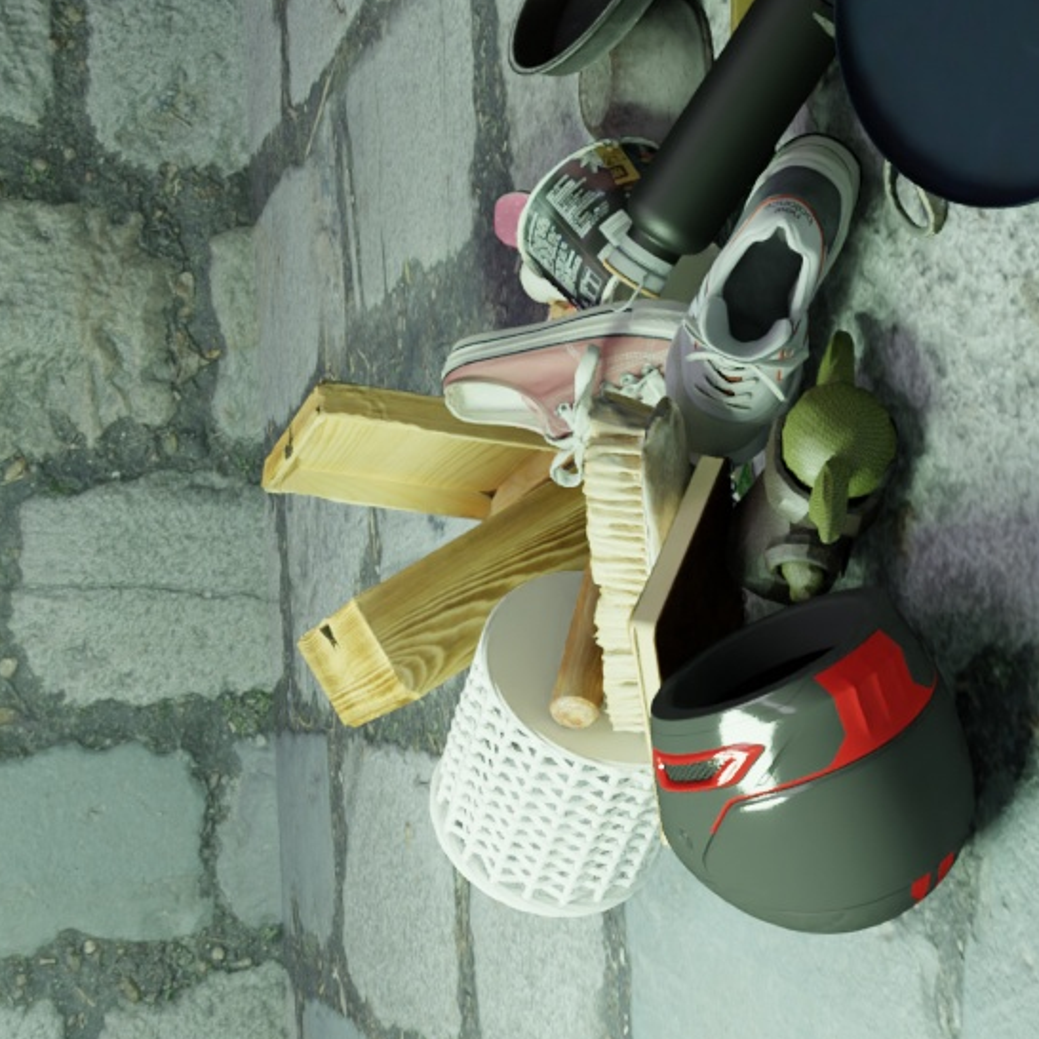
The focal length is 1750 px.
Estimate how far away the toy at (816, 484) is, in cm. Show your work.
Edges: (856, 354), (742, 584)
True size: about 15.7 cm
Size in the image = sqrt((856 - 742)^2 + (584 - 354)^2) = 257 px
Depth = focal length * true size / size in the image = 1750 * 15.7 / 257 = 106.9 cm
